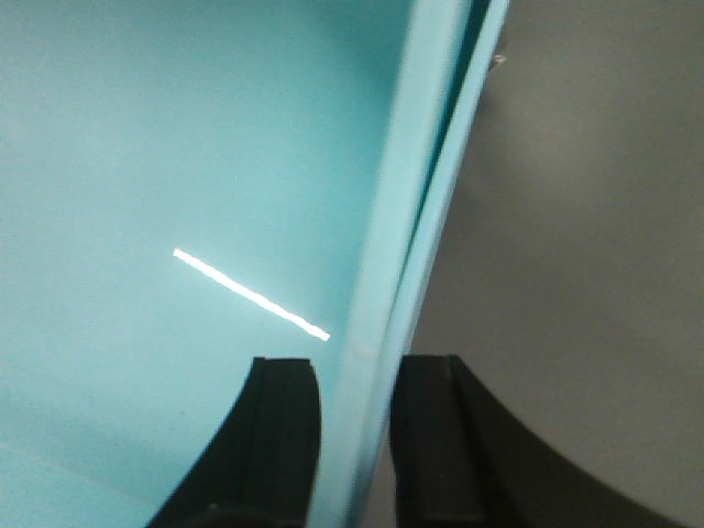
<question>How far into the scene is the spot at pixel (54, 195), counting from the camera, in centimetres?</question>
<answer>20.9 centimetres</answer>
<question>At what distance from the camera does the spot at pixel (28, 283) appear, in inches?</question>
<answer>8.3 inches</answer>
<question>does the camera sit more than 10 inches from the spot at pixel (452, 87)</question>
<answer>no</answer>
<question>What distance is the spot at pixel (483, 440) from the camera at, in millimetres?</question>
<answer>81 millimetres</answer>
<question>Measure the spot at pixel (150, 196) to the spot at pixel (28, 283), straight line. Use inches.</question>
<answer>2.3 inches</answer>
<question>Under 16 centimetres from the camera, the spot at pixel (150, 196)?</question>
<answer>no</answer>
